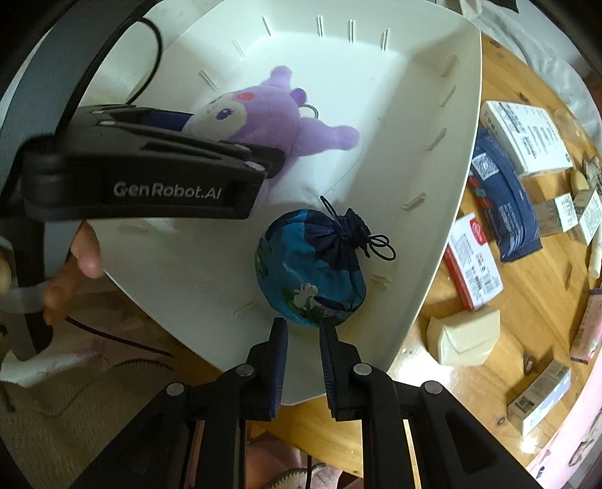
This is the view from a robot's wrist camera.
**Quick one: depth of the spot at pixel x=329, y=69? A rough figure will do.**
Around 0.17m.

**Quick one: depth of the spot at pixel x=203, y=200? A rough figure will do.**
Around 0.09m.

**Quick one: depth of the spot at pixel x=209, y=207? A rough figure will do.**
Around 0.10m.

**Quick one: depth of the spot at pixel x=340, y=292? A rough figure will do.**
Around 0.12m.

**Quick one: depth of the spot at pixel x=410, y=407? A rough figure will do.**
Around 0.06m.

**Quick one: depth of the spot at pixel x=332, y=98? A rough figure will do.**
Around 0.17m.

